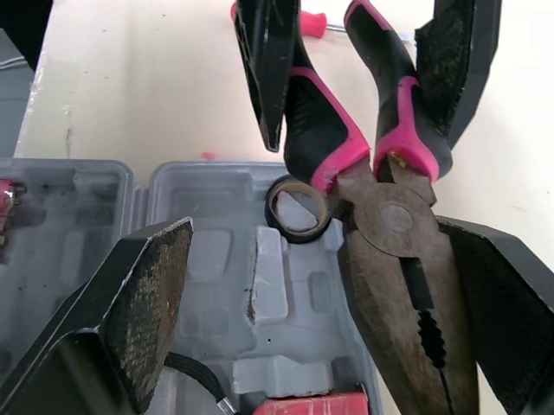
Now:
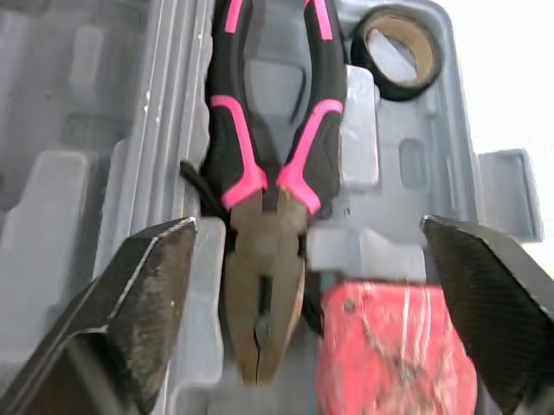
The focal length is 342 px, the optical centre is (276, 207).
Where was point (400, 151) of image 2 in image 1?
[309, 283]
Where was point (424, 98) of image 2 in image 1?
[323, 239]
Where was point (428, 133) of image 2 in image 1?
[330, 265]
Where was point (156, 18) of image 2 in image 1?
[118, 222]
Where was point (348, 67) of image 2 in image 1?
[259, 229]
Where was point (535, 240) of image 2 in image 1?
hidden
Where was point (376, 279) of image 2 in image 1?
[288, 396]
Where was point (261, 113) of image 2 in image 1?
[199, 271]
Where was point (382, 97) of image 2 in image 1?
[290, 243]
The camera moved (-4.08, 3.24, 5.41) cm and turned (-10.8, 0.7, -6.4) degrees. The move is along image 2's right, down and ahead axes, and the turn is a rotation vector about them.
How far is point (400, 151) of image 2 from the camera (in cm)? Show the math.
Same point in image 1: (309, 283)
Lens distortion: small
With the camera's turn undone = (309, 283) rotated by (10.8, -0.7, 6.4) degrees = (299, 220)
Shift in x = 299 - 400 = -101 px
Pixels from centre = 299 - 276 = 23 px
Depth = (focal length * move right - pixels from centre * move ahead) / shift = (342 * (-4.08) - 23 * 5.41) / (-101) = (-1395.36 - 124.43) / (-101) = -1519.79 / (-101) = 15.0 cm
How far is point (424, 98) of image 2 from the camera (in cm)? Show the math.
Same point in image 1: (323, 239)
Lens distortion: small
With the camera's turn undone = (323, 239) rotated by (10.8, -0.7, 6.4) degrees = (318, 179)
Shift in x = 318 - 424 = -106 px
Pixels from centre = 318 - 276 = 42 px
Depth = (focal length * move right - pixels from centre * move ahead) / shift = (342 * (-4.08) - 42 * 5.41) / (-106) = (-1395.36 - 227.22) / (-106) = -1622.58 / (-106) = 15.3 cm
